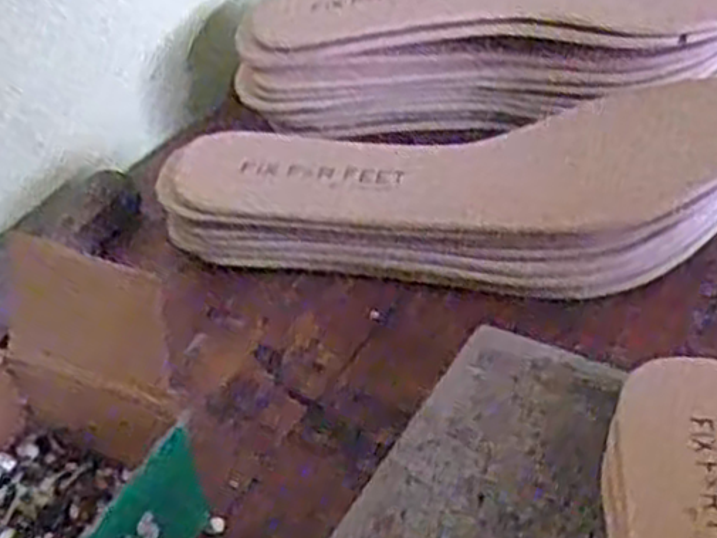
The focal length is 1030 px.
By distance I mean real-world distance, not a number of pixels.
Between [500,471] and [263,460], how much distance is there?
0.086 metres

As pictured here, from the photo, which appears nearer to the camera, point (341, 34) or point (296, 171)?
point (296, 171)

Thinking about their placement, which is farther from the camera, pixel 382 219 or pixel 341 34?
pixel 341 34

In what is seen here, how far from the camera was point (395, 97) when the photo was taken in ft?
1.607

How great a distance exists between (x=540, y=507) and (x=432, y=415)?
5.2cm

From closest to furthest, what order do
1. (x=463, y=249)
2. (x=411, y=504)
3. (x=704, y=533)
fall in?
(x=704, y=533)
(x=411, y=504)
(x=463, y=249)

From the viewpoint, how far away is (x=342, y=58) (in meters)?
0.477

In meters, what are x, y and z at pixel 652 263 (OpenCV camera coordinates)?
(0.115, -0.003, 0.394)

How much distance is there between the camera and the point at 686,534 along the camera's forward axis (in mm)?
275

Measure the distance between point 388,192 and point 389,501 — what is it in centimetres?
13.7

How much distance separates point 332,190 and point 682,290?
5.72 inches

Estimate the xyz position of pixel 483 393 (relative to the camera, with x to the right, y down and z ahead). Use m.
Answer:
(0.043, 0.043, 0.353)

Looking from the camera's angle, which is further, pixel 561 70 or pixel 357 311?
pixel 561 70

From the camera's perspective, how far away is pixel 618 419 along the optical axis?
30.8 cm

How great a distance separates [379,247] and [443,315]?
37 mm

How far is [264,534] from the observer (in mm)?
340

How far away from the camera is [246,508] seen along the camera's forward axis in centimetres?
35.0

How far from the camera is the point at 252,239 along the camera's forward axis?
0.422 m

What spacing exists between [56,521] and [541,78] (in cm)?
27.8

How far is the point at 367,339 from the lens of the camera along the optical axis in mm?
405

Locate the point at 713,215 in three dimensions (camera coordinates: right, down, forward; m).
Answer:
(0.136, -0.021, 0.385)

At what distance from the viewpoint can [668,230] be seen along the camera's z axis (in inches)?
14.99

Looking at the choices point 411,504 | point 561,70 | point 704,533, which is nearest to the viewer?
point 704,533
